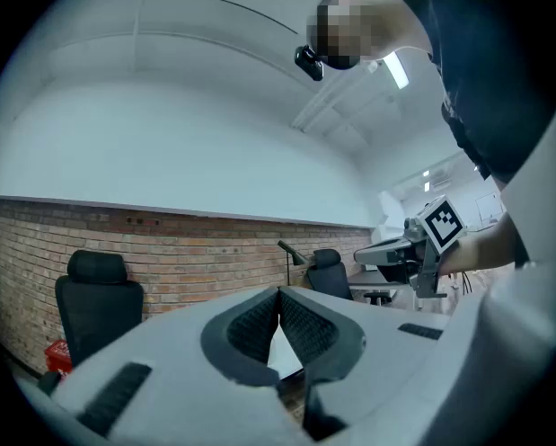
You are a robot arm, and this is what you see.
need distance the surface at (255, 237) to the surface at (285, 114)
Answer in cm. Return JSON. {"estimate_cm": 173.1}
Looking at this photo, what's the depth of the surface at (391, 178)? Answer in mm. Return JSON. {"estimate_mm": 2123}
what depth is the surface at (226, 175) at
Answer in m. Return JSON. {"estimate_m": 0.894}
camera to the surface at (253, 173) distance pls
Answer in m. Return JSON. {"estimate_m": 1.027}
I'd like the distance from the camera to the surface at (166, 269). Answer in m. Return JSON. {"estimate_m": 0.662}
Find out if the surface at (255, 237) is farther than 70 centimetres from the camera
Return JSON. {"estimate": true}
